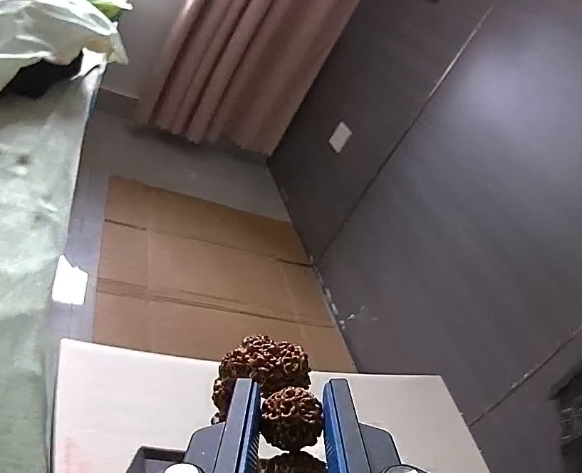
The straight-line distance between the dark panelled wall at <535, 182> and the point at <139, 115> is 1348mm.
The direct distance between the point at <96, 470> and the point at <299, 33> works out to 1585mm.
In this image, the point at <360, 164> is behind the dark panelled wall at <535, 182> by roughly 534mm.
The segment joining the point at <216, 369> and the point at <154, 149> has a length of 1360mm.
